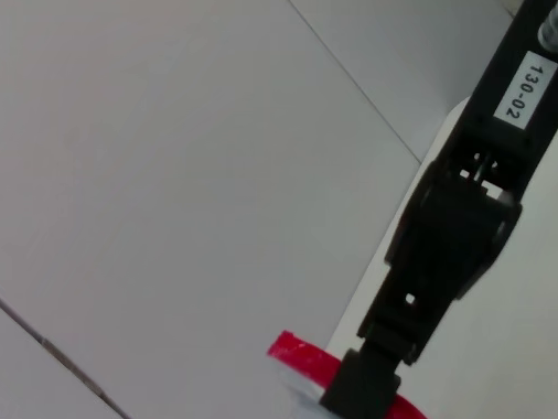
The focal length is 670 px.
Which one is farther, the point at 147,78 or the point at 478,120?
the point at 147,78

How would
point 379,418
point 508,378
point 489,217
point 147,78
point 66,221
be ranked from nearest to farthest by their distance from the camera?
1. point 489,217
2. point 379,418
3. point 508,378
4. point 66,221
5. point 147,78

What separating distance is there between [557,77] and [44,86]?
323 millimetres

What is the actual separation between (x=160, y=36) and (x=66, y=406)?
254 millimetres

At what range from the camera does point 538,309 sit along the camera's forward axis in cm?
35.0

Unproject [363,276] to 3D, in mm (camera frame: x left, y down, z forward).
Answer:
(-68, 54, 538)

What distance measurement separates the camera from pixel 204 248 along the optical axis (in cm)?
45.4

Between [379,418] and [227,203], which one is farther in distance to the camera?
[227,203]

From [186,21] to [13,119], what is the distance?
0.157m

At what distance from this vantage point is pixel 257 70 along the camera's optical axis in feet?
1.732

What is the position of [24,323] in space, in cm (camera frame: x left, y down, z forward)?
(13.8, 6.2, 37.2)

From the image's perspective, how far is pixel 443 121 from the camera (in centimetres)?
66.2

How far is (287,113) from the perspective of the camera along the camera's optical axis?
53.5 cm

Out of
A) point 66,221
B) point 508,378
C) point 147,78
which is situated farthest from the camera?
point 147,78

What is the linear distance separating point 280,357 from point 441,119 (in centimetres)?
51.0

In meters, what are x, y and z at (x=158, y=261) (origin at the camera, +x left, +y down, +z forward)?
(0.077, 0.033, 0.431)

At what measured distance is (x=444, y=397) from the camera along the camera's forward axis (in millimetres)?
357

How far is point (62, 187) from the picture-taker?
0.405 m

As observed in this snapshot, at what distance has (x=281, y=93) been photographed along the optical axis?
53.8cm

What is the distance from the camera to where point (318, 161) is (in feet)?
1.778

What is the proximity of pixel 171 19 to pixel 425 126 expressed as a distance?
0.894 ft

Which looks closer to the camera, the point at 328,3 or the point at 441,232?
the point at 441,232

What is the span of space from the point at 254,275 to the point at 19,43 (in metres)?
0.210
